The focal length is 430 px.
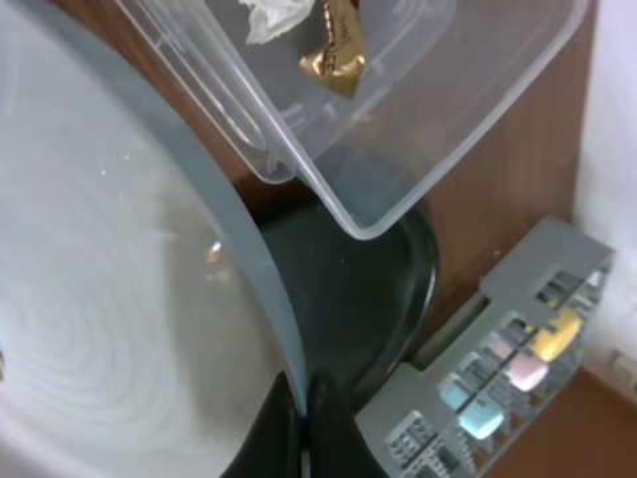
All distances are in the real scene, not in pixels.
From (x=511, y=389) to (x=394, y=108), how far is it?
21.86 inches

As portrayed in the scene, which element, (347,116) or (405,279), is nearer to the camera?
(347,116)

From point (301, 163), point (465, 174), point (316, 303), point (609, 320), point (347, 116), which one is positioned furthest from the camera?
point (609, 320)

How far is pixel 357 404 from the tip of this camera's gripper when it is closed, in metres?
0.51

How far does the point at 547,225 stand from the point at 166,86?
59.0 cm

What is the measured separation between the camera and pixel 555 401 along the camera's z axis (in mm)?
1113

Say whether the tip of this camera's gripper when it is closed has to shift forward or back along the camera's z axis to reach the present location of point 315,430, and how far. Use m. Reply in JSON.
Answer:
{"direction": "back", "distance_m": 0.029}

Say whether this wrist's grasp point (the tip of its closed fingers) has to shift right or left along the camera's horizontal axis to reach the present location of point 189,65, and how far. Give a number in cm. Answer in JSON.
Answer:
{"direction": "left", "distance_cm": 6.5}

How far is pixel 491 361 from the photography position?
577mm

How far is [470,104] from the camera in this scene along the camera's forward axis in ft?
0.78

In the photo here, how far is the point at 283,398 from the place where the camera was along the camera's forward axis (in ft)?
0.25

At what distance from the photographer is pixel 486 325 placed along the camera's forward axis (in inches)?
23.61

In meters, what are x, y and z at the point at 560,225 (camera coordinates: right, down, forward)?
(0.352, -0.020, 0.631)

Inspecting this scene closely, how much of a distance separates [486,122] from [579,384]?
113.8 centimetres

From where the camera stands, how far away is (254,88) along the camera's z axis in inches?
5.96

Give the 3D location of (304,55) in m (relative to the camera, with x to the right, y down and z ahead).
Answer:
(-0.008, -0.110, 0.256)

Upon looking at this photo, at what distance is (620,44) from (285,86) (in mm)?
409

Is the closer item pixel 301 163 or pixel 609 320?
pixel 301 163

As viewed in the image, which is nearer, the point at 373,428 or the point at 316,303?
the point at 316,303

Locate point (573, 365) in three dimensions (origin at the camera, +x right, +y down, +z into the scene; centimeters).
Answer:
(55.9, 27.7, 94.7)

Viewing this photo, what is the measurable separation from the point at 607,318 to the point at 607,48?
0.62 m

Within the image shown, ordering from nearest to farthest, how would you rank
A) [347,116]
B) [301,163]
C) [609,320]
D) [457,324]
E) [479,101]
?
[301,163] < [479,101] < [347,116] < [457,324] < [609,320]

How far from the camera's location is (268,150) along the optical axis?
0.919 feet

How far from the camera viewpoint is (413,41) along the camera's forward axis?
11.92 inches

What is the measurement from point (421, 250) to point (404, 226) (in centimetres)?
5.1

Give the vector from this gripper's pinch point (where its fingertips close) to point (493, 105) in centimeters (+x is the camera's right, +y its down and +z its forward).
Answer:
(9.7, -10.6, 14.0)

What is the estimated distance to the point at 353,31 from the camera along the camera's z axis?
0.786 ft
